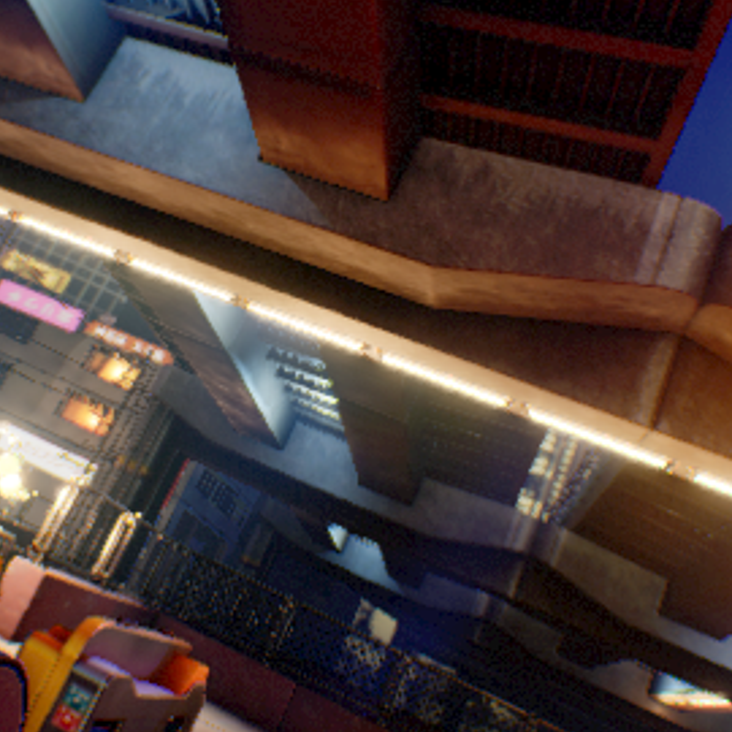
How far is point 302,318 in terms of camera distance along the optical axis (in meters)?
14.6

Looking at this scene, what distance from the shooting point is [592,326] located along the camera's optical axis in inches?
527

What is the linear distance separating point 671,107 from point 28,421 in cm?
4433

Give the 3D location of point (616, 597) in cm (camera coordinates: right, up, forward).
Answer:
(856, -792, 3188)

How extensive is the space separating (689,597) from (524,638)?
3018cm

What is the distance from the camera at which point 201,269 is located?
14.5 metres

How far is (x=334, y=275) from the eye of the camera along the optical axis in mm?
13941

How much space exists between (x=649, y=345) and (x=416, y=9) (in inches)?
237

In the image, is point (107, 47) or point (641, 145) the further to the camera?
point (107, 47)

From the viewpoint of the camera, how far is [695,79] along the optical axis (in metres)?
10.4

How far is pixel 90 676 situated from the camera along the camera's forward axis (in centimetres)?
413

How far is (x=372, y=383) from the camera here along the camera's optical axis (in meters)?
21.5

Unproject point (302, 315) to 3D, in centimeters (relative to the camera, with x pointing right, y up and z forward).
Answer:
(-113, 89, 1451)

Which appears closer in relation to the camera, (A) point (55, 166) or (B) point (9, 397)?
(A) point (55, 166)

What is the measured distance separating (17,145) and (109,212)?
2028 millimetres

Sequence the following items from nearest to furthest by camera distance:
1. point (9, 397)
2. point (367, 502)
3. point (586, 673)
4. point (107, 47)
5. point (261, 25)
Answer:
point (261, 25) < point (107, 47) < point (367, 502) < point (9, 397) < point (586, 673)

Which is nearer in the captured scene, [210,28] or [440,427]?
[210,28]

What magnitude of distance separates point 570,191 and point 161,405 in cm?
2627

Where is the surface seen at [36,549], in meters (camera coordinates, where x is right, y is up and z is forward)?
(-4.40, -2.39, 11.33)

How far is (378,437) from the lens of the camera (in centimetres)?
2622

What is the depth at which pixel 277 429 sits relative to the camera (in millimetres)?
32711

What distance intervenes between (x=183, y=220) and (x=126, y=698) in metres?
11.0

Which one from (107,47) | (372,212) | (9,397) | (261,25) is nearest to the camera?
(261,25)
